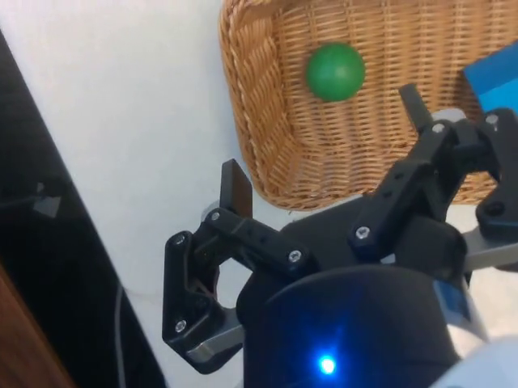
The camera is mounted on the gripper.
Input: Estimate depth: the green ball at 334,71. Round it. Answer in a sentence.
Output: In camera coordinates, the green ball at 334,71 has a depth of 36 cm.
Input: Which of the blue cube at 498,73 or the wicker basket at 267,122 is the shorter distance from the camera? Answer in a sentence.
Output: Between the blue cube at 498,73 and the wicker basket at 267,122, the lens is nearest to the blue cube.
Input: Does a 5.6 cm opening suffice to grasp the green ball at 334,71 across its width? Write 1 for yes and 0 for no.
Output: 1
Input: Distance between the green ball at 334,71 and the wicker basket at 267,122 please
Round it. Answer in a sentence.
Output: Measured point to point, the green ball at 334,71 and the wicker basket at 267,122 are 7 cm apart.
